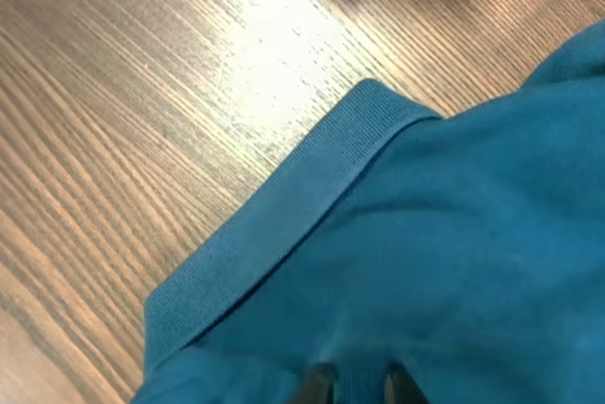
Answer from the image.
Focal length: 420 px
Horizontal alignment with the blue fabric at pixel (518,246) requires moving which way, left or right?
Right.
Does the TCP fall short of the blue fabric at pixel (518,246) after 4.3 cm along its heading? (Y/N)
Y.
